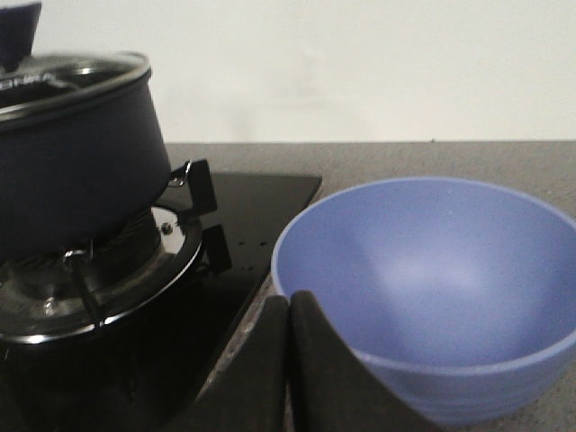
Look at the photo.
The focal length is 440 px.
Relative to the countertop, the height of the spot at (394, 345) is 0 cm.
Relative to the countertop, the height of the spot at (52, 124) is 13 cm.
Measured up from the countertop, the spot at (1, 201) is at 9 cm.
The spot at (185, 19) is 15 cm above the countertop.
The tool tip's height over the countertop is 10 cm.
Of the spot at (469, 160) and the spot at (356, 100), the spot at (469, 160) is lower.
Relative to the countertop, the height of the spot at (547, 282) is 4 cm.
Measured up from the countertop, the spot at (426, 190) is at 6 cm.
